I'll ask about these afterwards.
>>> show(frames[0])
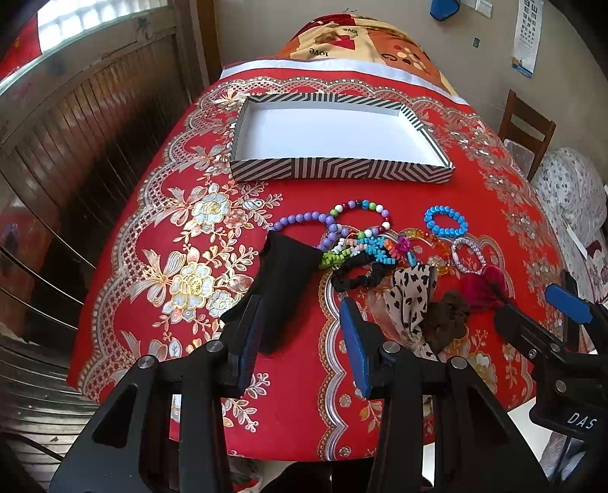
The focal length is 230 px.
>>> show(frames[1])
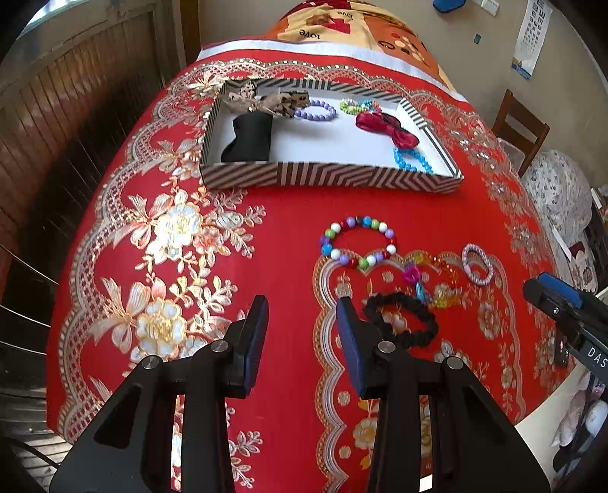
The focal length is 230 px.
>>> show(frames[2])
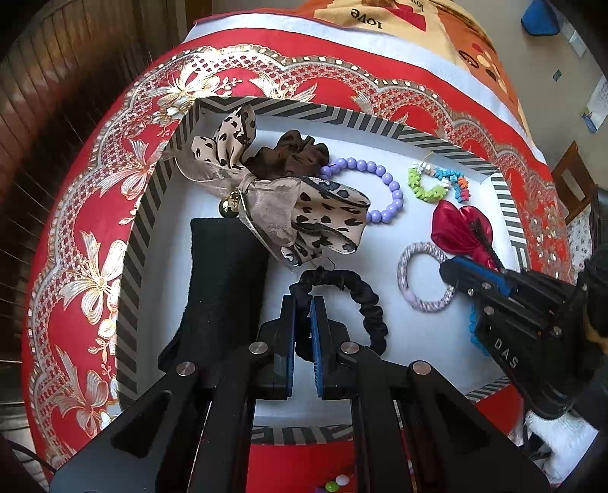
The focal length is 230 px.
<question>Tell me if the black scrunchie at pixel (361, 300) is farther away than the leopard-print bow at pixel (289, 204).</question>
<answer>yes</answer>
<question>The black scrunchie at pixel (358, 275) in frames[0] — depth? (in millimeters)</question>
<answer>234 millimetres</answer>
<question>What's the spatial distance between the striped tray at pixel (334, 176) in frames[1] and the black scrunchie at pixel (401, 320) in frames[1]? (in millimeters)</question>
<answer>158 millimetres</answer>
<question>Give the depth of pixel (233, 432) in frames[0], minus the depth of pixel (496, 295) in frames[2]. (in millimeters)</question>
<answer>40 millimetres</answer>
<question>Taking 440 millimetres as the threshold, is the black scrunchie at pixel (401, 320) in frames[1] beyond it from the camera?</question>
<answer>no</answer>
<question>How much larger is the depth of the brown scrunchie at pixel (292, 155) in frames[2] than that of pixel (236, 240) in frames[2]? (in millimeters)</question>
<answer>39 millimetres</answer>
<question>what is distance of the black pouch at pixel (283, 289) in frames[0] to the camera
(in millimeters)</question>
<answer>197 millimetres</answer>
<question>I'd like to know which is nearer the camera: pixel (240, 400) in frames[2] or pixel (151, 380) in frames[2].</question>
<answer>pixel (240, 400) in frames[2]</answer>
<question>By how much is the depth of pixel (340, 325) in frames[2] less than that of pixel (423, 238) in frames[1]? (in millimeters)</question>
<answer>141 millimetres</answer>
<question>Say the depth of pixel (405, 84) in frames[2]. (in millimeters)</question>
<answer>212 millimetres</answer>
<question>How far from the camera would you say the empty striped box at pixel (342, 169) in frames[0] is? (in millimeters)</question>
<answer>288 millimetres</answer>
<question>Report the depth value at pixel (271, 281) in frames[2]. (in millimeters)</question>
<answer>146 millimetres</answer>
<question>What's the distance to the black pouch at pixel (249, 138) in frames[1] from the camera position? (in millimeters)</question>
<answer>228 millimetres</answer>
